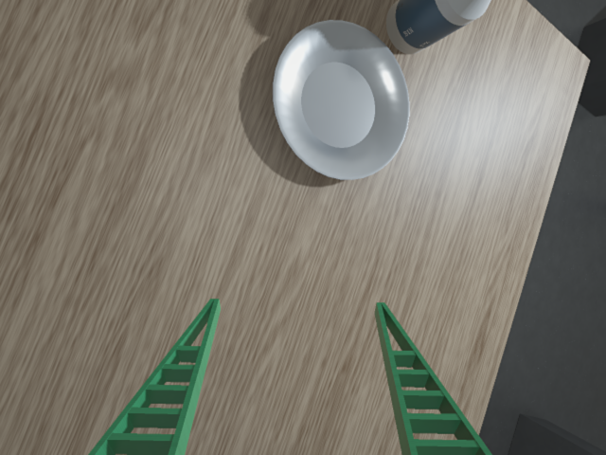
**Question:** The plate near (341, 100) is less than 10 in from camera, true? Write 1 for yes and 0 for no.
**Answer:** 0

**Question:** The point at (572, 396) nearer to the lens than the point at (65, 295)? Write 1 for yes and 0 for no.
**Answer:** 0

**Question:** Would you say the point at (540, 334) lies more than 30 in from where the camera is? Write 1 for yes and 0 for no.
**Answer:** 1

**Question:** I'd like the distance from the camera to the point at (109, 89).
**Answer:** From the lens, the point at (109, 89) is about 10.7 in away.

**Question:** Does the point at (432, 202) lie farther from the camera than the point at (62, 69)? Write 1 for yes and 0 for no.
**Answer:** 1

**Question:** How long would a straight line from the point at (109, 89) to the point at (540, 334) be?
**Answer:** The 3D distance between the point at (109, 89) and the point at (540, 334) comes to 73.9 in.

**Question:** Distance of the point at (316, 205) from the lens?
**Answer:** The camera is separated from the point at (316, 205) by 13.6 in.

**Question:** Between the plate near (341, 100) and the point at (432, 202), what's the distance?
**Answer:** The vector from the plate near (341, 100) to the point at (432, 202) has a length of 6.0 in.

